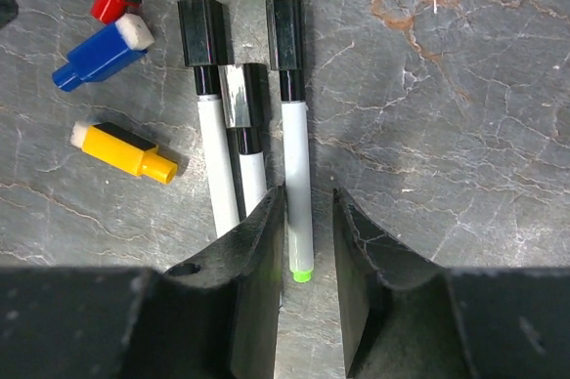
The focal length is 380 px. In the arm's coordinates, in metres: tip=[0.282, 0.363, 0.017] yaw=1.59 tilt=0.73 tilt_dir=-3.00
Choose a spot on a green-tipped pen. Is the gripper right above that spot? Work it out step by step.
Green-tipped pen: at (296, 167)
Where the gripper would land: (307, 200)
Offset right in the image ≈ -0.004 m
Offset up in the image ≈ 0.014 m
Image right, in the arm's axes = (cos(yaw), sin(yaw)) = (cos(1.59), sin(1.59)) = (-0.019, 1.000)
Image up, in the arm's axes = (-sin(yaw), cos(yaw)) = (-1.000, -0.019)
Move = offset right * image right + offset up * image up = -0.004 * (-0.019, 1.000) + 0.014 * (-1.000, -0.019) = (-0.014, -0.004) m
Goal = tip + move = (0.282, 0.363) + (-0.014, -0.004) = (0.268, 0.359) m
Distance to move = sqrt((-0.014)^2 + (-0.004)^2) = 0.015 m
Lined up (within 0.02 m)? 0.015 < 0.02, so yes
